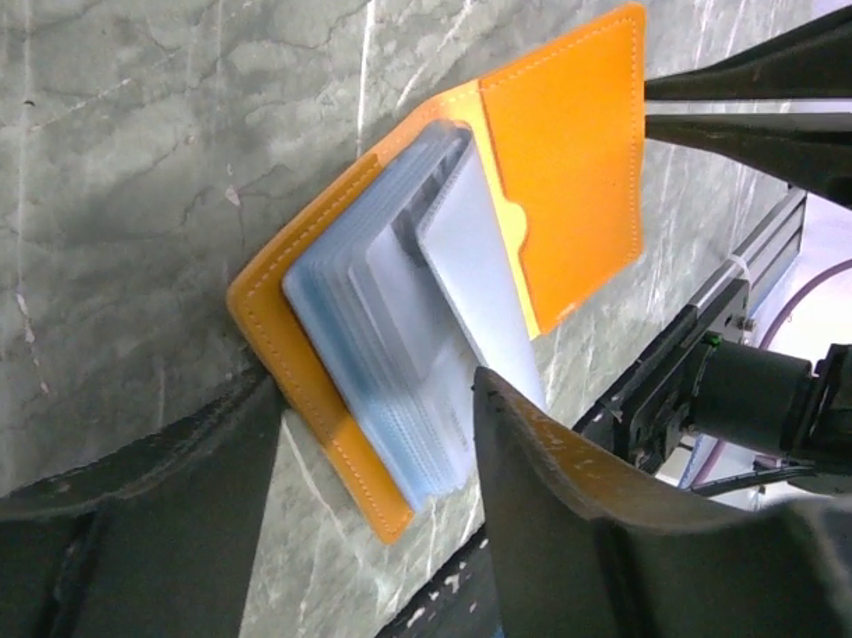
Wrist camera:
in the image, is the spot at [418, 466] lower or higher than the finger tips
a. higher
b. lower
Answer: b.
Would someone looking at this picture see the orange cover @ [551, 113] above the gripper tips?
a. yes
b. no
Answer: a.
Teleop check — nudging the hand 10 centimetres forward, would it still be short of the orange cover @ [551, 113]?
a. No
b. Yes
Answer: a.
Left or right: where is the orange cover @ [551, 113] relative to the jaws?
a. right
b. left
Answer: a.
